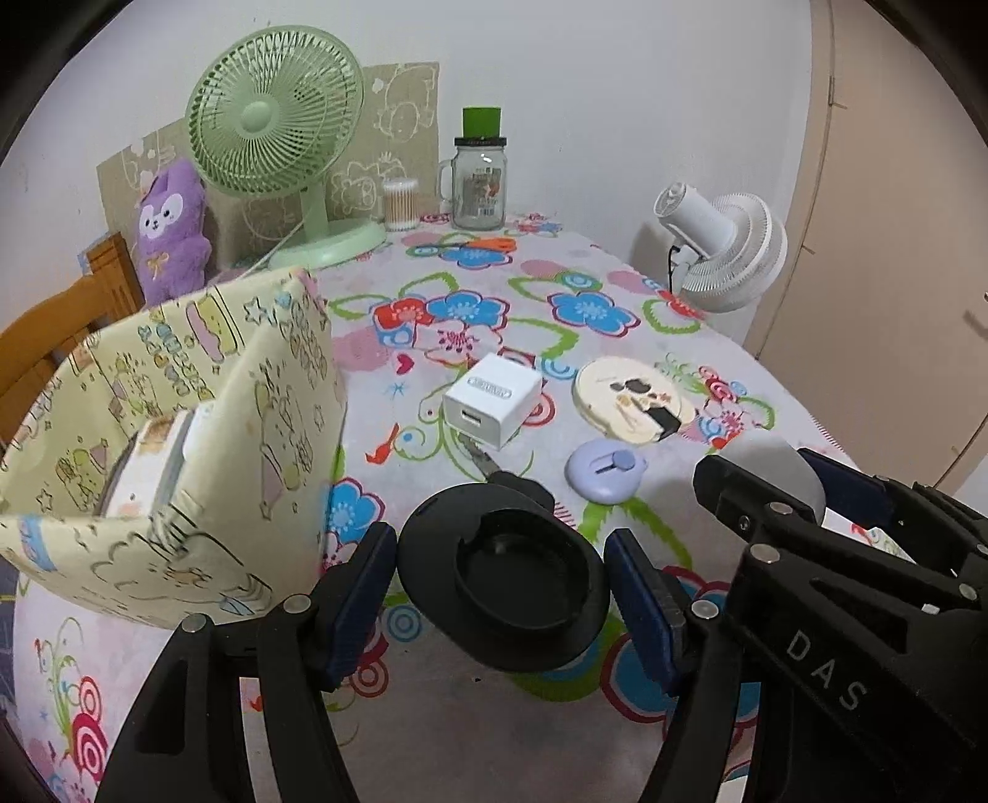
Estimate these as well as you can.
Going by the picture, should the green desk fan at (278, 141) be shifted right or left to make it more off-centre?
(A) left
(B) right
A
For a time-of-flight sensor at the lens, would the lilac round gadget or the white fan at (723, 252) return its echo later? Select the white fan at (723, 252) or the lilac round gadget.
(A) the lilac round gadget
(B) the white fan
B
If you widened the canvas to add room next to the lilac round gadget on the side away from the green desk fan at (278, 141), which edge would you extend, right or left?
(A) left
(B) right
B
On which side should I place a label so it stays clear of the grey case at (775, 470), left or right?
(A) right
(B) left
B
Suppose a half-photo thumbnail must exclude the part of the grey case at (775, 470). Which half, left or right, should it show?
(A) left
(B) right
A
